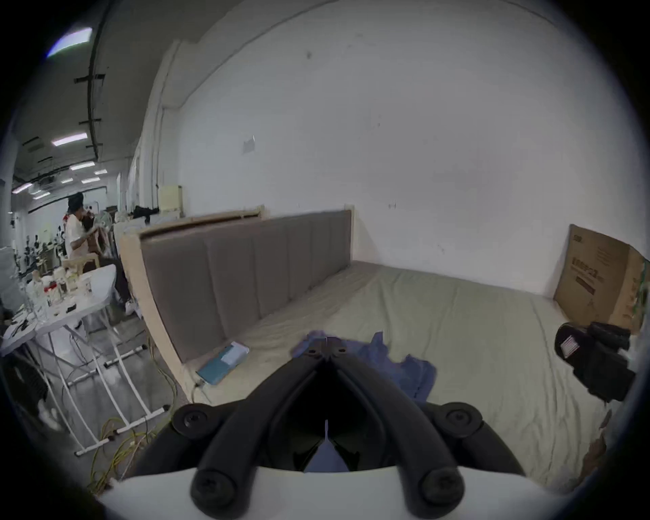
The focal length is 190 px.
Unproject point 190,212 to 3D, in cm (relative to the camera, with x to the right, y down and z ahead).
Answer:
(-218.9, -78.9, 258.2)

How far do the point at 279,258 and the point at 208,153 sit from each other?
2.336 meters

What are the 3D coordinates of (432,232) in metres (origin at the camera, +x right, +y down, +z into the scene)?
(0.642, -0.169, 1.034)

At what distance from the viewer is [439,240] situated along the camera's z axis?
3.351 ft

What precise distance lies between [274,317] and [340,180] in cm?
99.1

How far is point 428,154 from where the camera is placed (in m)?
0.909

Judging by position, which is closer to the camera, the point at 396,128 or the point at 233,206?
the point at 396,128

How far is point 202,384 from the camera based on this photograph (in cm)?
35.6

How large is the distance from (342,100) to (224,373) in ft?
5.262

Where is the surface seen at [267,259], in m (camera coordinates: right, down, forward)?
(-0.200, -0.006, 0.652)

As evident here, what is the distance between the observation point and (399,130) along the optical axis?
37.20 inches

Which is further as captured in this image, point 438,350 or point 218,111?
point 218,111

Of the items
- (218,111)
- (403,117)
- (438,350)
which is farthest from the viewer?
(218,111)

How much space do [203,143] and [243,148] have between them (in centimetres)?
105.4

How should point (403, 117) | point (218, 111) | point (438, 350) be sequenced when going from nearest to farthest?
point (438, 350) < point (403, 117) < point (218, 111)

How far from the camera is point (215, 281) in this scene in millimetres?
484

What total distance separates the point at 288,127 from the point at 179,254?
142.6cm

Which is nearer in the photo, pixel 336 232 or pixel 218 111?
pixel 336 232

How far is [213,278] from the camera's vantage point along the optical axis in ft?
1.563

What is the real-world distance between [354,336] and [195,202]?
297.4 centimetres

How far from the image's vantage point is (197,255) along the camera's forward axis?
1.403ft

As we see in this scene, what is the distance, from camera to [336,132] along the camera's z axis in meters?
1.146

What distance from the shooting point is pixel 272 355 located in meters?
0.492
